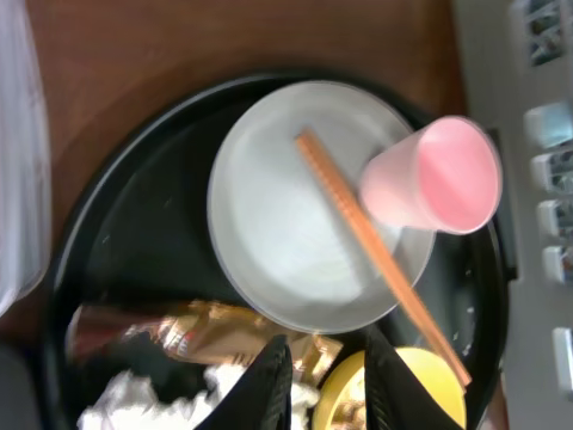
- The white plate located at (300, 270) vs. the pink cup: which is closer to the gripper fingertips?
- the pink cup
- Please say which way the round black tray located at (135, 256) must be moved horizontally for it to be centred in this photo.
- right
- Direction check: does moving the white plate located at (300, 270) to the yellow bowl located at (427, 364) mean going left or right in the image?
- right
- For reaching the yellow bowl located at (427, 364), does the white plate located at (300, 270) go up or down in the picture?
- down
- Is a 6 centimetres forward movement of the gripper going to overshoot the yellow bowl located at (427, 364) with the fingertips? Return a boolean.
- false
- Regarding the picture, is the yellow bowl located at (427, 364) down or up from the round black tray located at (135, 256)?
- down
